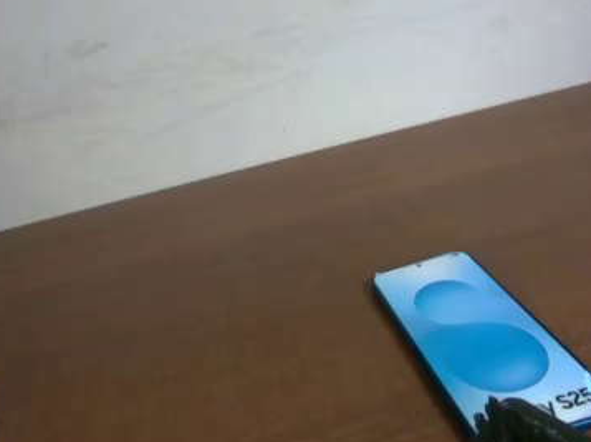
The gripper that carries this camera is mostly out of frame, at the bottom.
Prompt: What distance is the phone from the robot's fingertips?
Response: 10.3 inches

